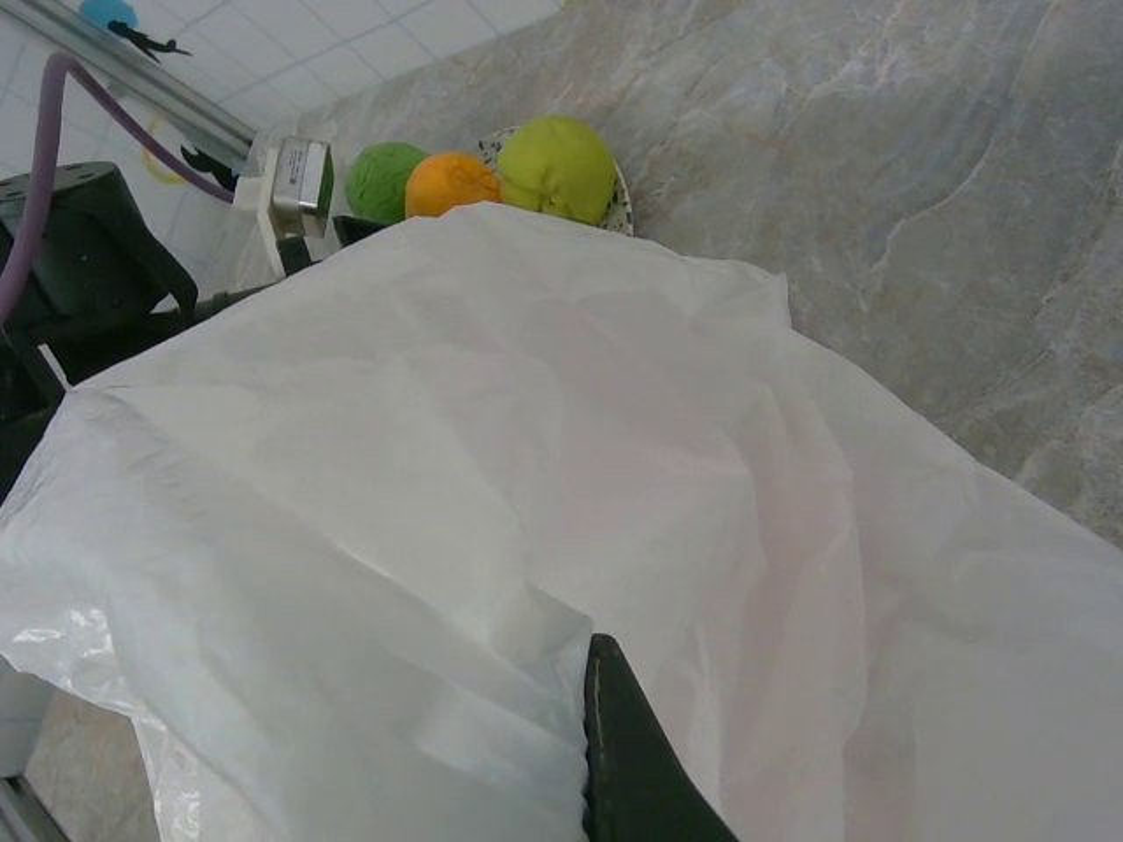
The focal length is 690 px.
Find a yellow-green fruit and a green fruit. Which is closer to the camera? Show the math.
Yellow-green fruit: at (555, 165), depth ≈ 35.7 cm
Green fruit: at (379, 171), depth ≈ 45.0 cm
Comparison: 35.7 < 45.0
Answer: yellow-green fruit
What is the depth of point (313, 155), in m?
0.364
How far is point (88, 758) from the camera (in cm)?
58.7
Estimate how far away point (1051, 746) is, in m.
0.212
